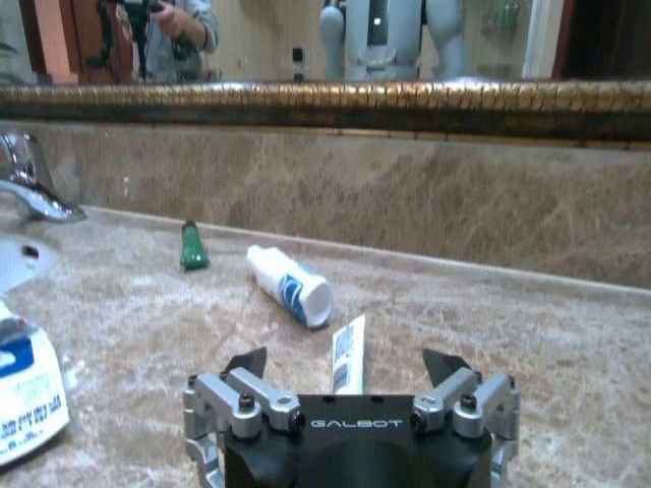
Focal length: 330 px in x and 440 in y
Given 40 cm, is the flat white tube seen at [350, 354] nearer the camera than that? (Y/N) Y.
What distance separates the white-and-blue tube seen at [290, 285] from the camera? 32.7 cm.
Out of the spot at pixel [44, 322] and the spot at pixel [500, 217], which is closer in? The spot at pixel [44, 322].
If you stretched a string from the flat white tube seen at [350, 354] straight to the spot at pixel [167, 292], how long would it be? 23.7 cm.
